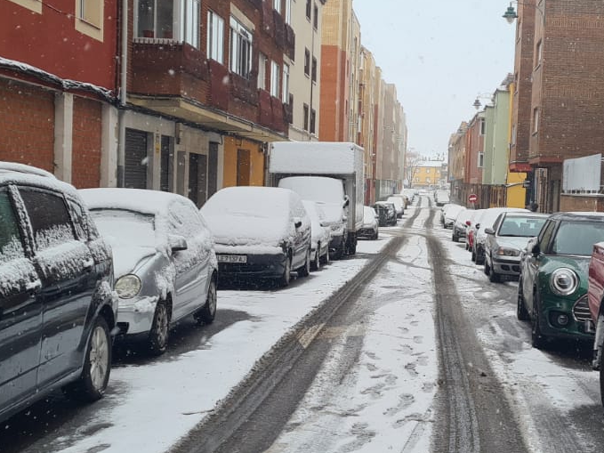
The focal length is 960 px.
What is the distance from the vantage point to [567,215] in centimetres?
1106

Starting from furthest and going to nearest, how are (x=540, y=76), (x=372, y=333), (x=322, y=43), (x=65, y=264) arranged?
(x=322, y=43) → (x=540, y=76) → (x=372, y=333) → (x=65, y=264)

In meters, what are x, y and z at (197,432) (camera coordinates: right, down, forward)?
(-0.69, 1.37, 6.43)

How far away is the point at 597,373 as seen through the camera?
9.11 metres

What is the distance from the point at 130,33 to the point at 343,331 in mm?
12745

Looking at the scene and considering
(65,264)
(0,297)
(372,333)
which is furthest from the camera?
(372,333)

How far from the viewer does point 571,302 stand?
9831 mm

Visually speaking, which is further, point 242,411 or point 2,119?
point 2,119

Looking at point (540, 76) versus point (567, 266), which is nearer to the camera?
point (567, 266)

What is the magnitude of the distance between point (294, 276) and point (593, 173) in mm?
17769

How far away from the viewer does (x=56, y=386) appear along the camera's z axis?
6.54 meters

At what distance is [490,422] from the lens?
680cm

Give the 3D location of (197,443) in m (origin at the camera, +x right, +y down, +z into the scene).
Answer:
(-0.66, 1.38, 6.13)

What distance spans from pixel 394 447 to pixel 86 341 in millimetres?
2475

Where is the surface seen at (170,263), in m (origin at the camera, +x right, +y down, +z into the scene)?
(-1.34, 0.39, 10.08)

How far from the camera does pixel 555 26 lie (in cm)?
4205

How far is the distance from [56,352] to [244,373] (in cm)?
240

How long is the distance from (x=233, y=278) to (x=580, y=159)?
22.0 m

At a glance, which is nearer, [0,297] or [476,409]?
[0,297]

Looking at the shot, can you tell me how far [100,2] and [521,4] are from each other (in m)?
41.2

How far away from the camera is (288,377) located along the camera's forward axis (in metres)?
8.36

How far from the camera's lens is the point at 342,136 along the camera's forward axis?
6878 centimetres

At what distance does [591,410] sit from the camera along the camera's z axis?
7.30 metres
